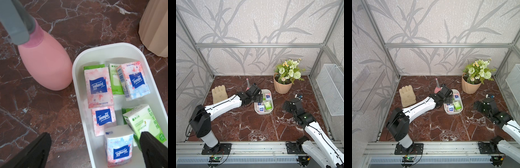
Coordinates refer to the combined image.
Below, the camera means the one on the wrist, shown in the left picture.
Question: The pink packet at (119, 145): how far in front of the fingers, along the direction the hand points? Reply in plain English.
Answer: 0.046 m ahead.

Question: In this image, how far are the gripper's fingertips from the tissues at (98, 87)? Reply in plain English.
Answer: Around 0.104 m to the tissues at (98, 87).

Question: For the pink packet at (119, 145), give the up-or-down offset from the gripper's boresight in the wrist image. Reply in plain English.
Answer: Moving 0.090 m down aligns it.

